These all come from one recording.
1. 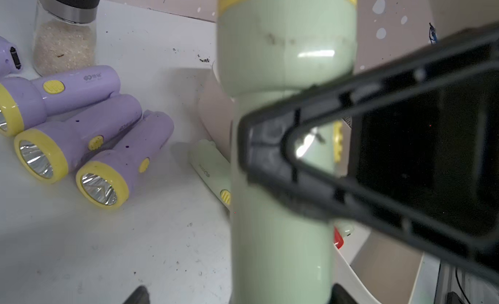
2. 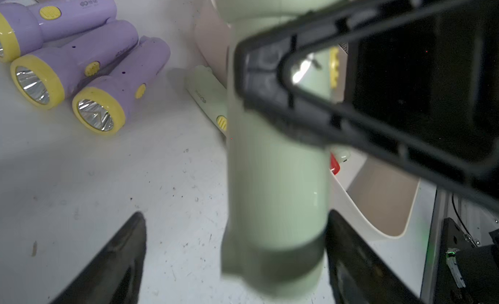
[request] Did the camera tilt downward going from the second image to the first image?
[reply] no
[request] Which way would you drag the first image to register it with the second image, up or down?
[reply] up
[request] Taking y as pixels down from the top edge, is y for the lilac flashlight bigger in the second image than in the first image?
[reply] no
